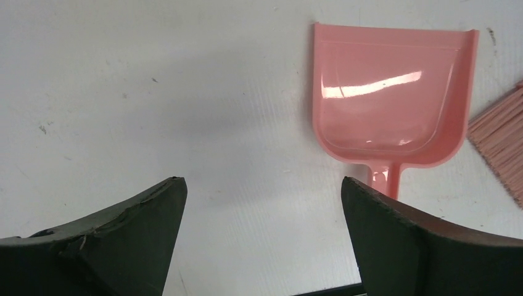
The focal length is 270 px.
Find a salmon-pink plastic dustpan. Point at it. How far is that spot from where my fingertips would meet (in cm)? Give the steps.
Where the fingertips would meet: pixel (262, 184), depth ≈ 14.9 cm
Salmon-pink plastic dustpan: pixel (395, 73), depth ≈ 25.5 cm
Ahead = object depth - fingertip depth = 25.5 - 14.9 = 10.6 cm
Right of the fingertips ≈ 12.6 cm
Down from the fingertips ≈ -9.2 cm
Total distance = √(ahead² + right² + down²) = √(10.6² + 12.6² + (-9.2)²) = 18.9 cm
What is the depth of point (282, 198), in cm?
28.6
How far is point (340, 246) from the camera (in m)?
0.295
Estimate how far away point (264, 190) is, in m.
0.285
